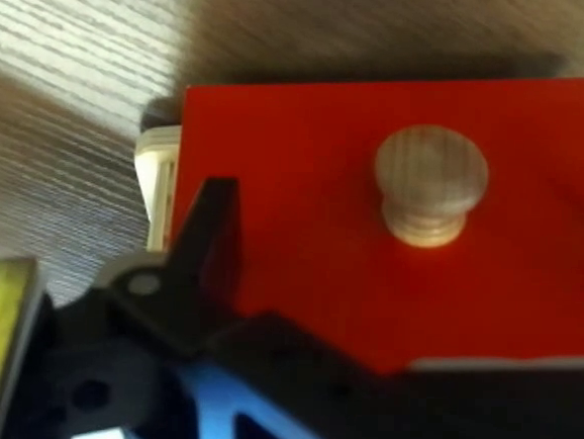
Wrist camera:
If a grasp were aimed at the exact centre of this view, on which side of the gripper would the round wooden knob be, right or left?
right
If this picture were projected onto a screen, which side would the round wooden knob be on for the audience in front: left or right?
right
